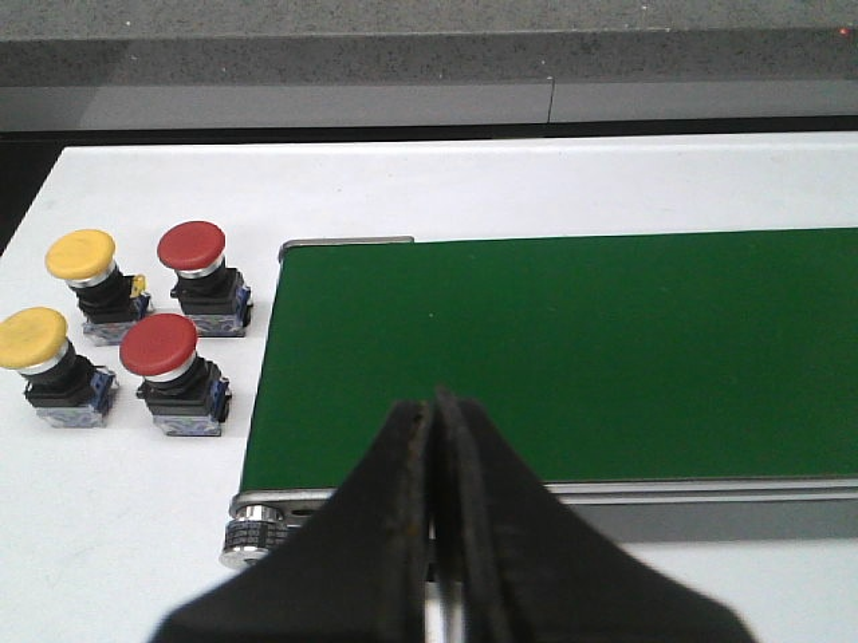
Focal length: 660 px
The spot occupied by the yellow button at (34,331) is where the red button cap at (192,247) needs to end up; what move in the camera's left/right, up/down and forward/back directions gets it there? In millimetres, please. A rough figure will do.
left 67, down 46, back 38
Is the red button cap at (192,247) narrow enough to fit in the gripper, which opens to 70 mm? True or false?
True
